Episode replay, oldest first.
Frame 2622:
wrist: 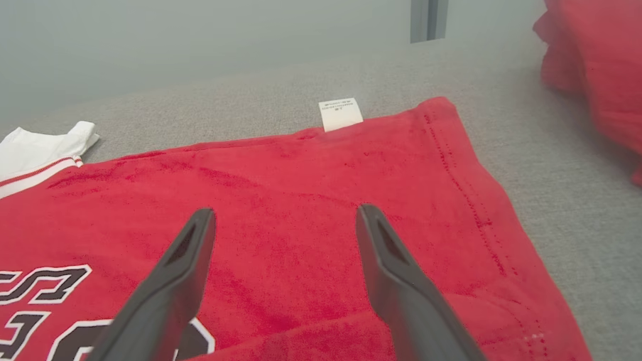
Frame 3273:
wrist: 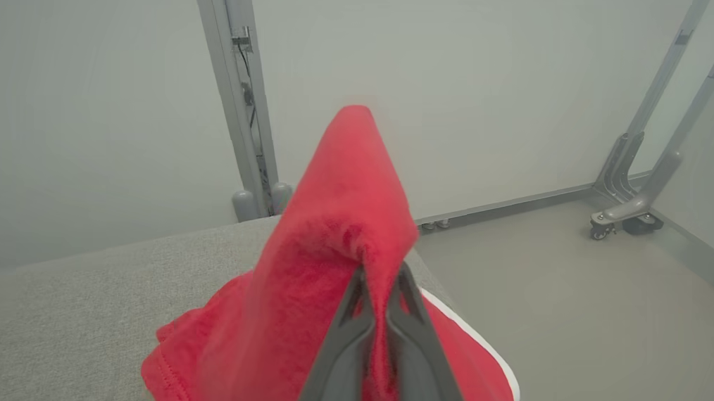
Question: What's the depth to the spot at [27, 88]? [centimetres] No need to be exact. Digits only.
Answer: 49

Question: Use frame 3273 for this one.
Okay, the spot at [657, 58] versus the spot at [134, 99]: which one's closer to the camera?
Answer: spot at [134, 99]

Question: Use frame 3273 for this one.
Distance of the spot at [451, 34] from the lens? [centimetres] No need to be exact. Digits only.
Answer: 61

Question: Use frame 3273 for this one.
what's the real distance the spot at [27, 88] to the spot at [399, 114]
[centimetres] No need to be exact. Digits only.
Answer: 55

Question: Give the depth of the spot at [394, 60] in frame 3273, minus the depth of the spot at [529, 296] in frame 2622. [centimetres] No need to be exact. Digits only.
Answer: 46

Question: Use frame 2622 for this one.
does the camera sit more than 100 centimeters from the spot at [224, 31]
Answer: No

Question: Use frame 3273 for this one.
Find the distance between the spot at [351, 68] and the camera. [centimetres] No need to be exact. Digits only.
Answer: 59

